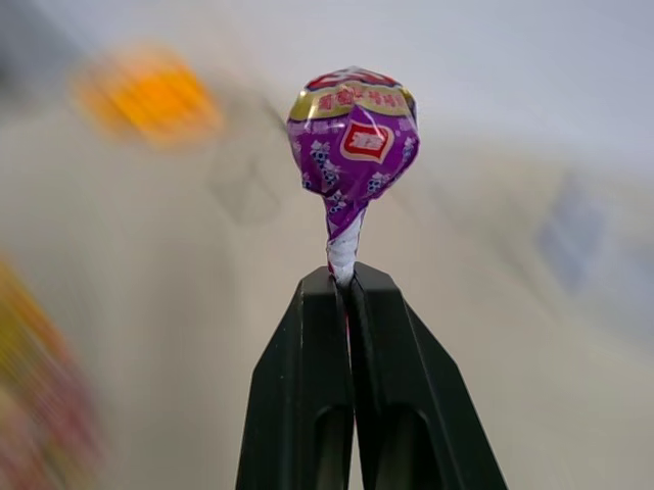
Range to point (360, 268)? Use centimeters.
Roughly 9.0 centimeters
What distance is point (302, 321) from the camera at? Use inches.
Roughly 2.8 inches
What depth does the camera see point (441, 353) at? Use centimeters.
Roughly 6.8 centimeters
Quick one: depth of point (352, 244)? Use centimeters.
Roughly 8.6 centimeters
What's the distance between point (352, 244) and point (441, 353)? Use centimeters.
Roughly 2.9 centimeters
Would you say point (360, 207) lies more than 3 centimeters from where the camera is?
Yes
